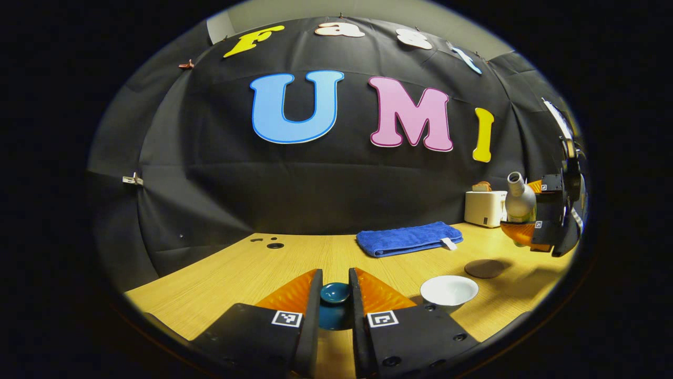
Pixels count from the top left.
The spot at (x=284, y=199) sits 0.574 m from the camera.
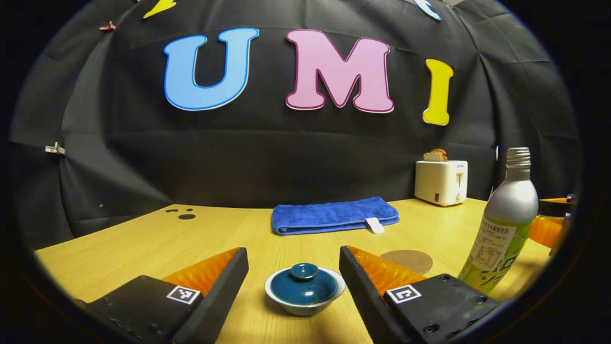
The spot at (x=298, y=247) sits 0.359 m from the camera.
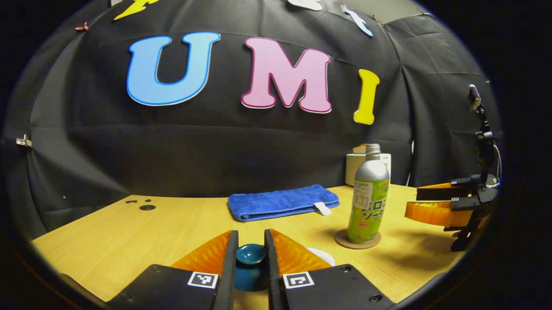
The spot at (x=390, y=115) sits 0.747 m from the camera.
